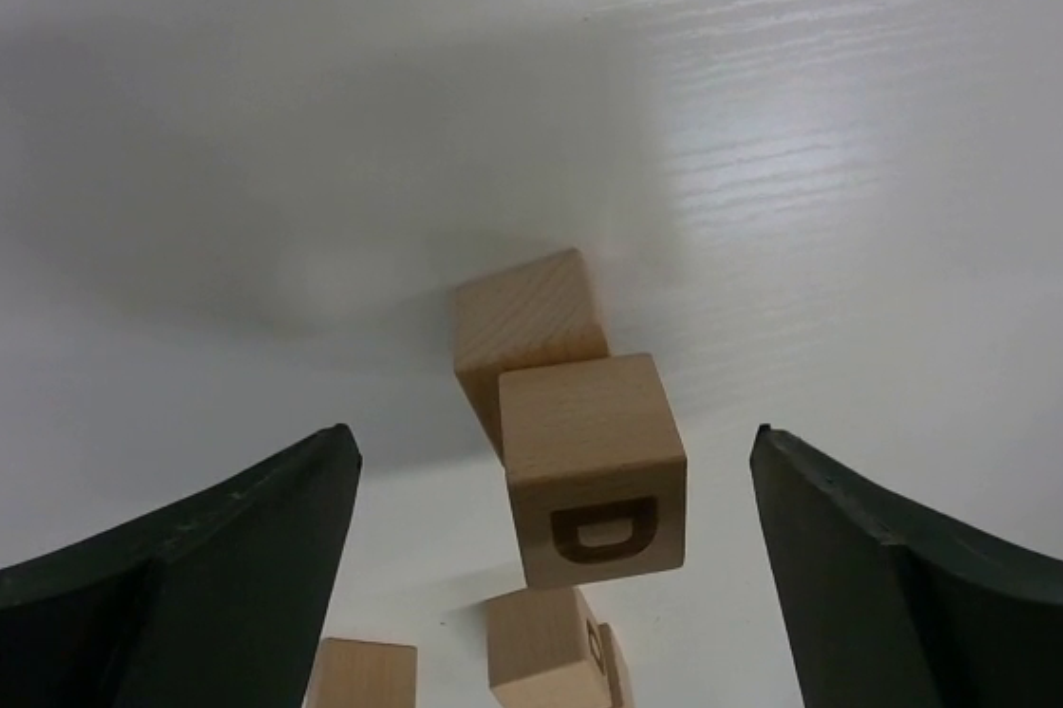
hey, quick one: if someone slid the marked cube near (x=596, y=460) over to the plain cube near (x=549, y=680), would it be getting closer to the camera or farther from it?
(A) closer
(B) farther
B
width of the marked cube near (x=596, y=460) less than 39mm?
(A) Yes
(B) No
A
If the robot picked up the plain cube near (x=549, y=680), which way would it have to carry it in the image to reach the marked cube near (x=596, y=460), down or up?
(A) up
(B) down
A
